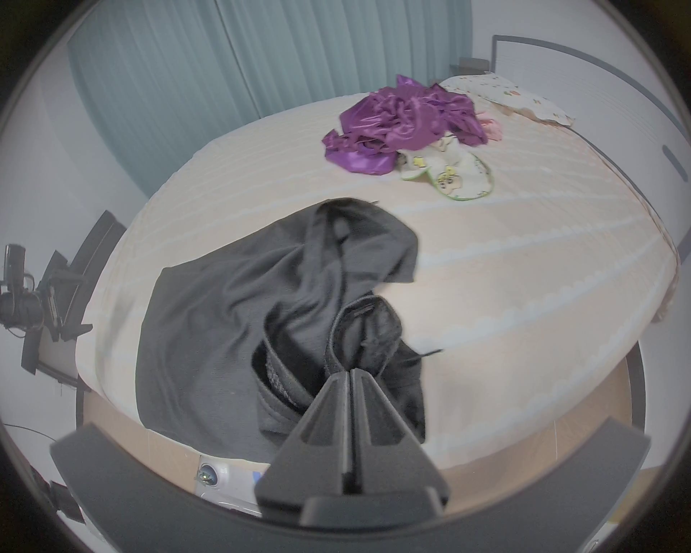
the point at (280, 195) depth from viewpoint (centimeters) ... 27.7
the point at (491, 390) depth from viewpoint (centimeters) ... 10.1
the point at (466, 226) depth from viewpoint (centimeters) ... 18.3
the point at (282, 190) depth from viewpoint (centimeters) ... 28.5
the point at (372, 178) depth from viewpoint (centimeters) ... 25.7
